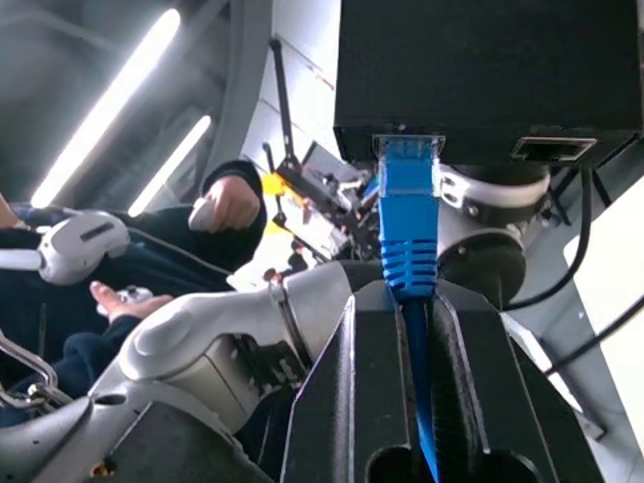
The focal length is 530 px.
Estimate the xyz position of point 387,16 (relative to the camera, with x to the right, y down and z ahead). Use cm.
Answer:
(1.3, -4.3, 10.2)

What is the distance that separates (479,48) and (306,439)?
3.04 inches

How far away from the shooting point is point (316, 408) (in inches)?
2.55

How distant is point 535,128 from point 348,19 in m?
0.041

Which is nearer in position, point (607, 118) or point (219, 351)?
point (607, 118)

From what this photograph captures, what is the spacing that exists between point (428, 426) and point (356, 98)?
59 mm

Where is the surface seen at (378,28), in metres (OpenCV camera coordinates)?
(0.011, -0.041, 0.102)

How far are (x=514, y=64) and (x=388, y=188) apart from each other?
0.032m

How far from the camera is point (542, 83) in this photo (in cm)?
9.7

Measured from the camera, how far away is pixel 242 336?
0.282m

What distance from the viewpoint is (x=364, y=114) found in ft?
0.320

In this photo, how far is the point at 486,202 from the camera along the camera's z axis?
0.267 m

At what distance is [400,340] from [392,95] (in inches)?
1.90

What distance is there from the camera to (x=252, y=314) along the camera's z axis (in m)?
0.282

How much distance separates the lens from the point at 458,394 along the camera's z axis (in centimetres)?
6.6

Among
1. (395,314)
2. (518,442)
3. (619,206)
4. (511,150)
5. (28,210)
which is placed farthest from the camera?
(28,210)

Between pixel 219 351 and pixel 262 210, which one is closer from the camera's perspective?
pixel 219 351

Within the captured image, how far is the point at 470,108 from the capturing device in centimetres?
9.6

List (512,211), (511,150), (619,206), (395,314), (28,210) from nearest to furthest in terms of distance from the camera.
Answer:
(395,314) → (511,150) → (512,211) → (619,206) → (28,210)

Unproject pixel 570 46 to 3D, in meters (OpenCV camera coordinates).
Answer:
(0.046, -0.036, 0.098)

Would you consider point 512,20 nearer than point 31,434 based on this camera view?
Yes

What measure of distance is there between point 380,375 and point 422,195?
4.4 cm

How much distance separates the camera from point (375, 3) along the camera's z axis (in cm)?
10.3
